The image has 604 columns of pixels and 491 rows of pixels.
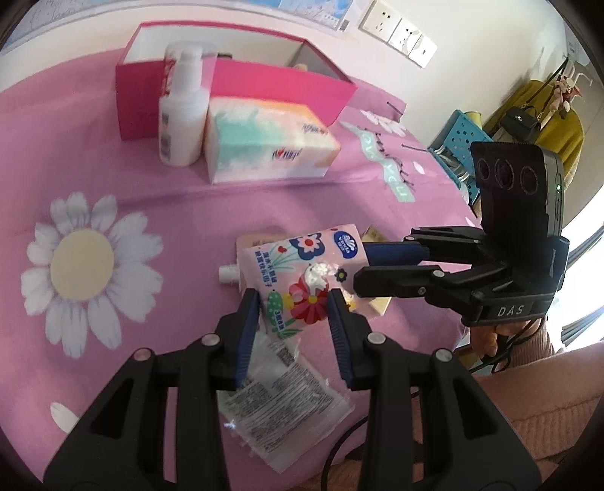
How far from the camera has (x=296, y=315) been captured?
114mm

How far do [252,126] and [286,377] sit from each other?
0.626ft

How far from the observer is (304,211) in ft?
0.739

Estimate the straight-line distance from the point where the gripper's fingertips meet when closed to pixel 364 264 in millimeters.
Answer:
47

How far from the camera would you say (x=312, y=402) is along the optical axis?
5.08 inches

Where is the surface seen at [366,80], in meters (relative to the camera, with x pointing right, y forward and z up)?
(0.183, 0.455, 0.386)

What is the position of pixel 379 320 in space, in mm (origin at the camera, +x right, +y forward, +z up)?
(78, 189, -75)

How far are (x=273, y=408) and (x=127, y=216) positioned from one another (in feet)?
0.581

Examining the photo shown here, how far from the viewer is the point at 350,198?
0.264 m

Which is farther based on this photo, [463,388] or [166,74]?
[166,74]

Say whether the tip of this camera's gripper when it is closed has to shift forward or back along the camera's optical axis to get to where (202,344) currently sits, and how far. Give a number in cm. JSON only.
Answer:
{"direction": "back", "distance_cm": 5.9}

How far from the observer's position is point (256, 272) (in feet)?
0.383

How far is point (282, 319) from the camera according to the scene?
113mm

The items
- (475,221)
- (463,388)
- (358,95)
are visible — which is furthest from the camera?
(358,95)

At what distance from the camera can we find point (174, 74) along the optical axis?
0.405 feet

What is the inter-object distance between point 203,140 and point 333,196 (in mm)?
151

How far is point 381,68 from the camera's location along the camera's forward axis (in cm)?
42.7

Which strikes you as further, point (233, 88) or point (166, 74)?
point (233, 88)

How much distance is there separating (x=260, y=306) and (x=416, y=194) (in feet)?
1.087

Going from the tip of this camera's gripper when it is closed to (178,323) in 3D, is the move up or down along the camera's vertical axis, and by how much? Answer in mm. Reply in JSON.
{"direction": "down", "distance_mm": 21}

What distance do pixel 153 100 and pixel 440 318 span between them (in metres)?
0.385

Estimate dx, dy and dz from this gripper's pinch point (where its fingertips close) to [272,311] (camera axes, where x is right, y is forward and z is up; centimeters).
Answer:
(-1.0, -1.8, -0.2)

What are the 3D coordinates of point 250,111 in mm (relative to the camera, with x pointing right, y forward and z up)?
(-38, 186, 115)

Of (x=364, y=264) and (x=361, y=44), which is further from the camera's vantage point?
(x=361, y=44)

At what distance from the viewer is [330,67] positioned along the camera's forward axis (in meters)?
0.277

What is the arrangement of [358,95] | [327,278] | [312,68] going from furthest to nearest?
1. [358,95]
2. [312,68]
3. [327,278]

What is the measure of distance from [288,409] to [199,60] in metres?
0.255
